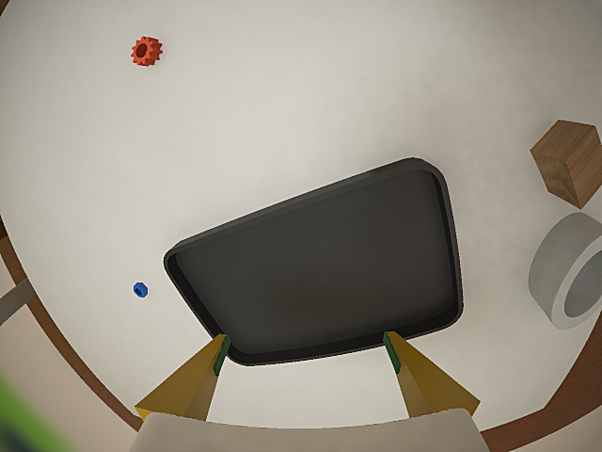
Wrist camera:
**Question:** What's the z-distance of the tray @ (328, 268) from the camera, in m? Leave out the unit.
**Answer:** 0.219

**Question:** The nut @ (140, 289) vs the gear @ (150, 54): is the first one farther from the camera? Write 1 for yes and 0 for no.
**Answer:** 1

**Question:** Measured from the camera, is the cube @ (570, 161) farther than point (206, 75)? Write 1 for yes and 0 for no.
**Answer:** 0

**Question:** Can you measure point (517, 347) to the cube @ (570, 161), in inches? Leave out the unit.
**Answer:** 9.7

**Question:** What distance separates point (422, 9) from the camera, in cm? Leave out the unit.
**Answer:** 13.0

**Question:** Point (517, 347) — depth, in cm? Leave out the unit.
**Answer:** 23.2

